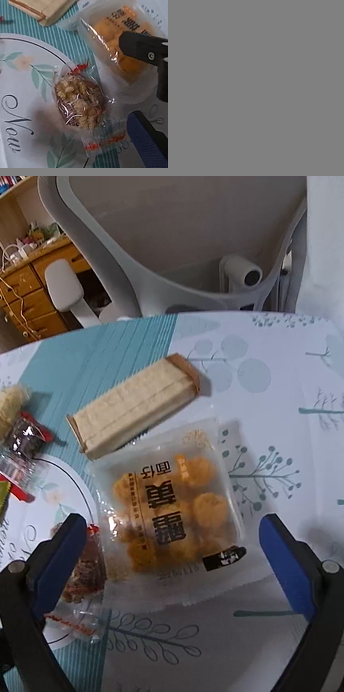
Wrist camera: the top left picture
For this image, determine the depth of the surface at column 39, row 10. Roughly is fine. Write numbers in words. eighteen centimetres
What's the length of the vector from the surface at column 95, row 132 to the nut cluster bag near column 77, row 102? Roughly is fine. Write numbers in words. three centimetres
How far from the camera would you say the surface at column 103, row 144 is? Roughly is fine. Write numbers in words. fifteen centimetres
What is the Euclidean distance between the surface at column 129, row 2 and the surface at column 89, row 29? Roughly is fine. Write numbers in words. seven centimetres
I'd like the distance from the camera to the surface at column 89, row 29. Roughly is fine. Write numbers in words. sixteen centimetres
